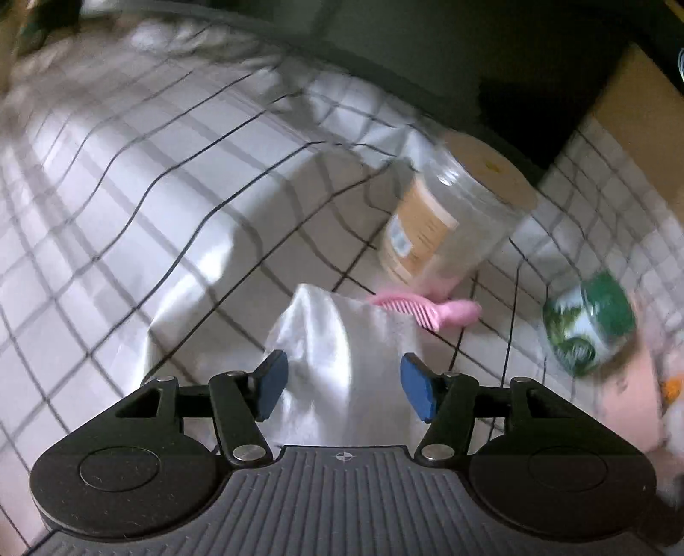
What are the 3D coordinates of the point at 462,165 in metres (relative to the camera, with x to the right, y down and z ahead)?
(0.064, -0.064, 0.158)

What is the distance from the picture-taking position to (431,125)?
0.295m

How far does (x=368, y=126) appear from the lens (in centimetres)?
30.2

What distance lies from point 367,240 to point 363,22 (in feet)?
0.618

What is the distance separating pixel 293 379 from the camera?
14.7 cm

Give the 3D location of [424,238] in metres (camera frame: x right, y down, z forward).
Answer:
(0.049, -0.027, 0.190)

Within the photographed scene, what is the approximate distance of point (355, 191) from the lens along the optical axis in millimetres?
243

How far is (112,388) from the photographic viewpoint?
0.403 feet

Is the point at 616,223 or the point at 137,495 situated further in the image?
the point at 616,223

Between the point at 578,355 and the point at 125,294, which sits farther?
the point at 578,355

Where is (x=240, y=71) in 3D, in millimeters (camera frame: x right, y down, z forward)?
(-113, -227, 274)

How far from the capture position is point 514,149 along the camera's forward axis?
211 millimetres

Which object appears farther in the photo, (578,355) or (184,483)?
(578,355)

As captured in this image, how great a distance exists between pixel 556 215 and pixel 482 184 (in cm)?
20.3

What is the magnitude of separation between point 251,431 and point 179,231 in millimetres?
135

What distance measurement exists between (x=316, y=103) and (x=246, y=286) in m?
0.243

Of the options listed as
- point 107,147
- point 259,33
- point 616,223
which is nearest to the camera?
point 107,147

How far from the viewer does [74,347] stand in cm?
12.4

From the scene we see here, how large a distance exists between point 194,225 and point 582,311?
0.286m

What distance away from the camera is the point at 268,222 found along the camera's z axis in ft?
0.585

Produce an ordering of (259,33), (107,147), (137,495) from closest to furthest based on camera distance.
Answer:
(137,495) < (107,147) < (259,33)

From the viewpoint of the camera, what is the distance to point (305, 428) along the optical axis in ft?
0.462

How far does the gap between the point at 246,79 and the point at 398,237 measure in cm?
23.4
